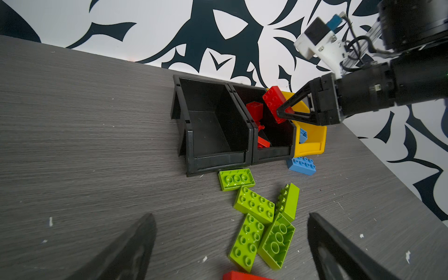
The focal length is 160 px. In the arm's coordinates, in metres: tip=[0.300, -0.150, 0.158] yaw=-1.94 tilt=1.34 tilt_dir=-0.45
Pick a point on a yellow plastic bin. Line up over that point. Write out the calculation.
Yellow plastic bin: at (313, 143)
Spot straight below the gripper: (184, 276)
Gap right in the picture ≈ 0.271 m
Gap up in the picture ≈ 0.254 m
Picture right, in the arm's axes = (cos(yaw), sin(yaw)) = (cos(-1.94), sin(-1.94)) = (-0.361, -0.933)
Picture up, in the arm's axes = (-sin(yaw), cos(yaw)) = (0.933, -0.361)
Move = gap right × picture right + gap up × picture up = 0.271 × (-0.361, -0.933) + 0.254 × (0.933, -0.361) = (0.139, -0.345) m
Target = tip + move = (0.300, -0.150) + (0.139, -0.345) = (0.439, -0.495) m
Distance to move = √(0.139² + (-0.345)²) = 0.372 m
Lined up already (within 0.02 m)? 0.372 ≥ 0.02, so no
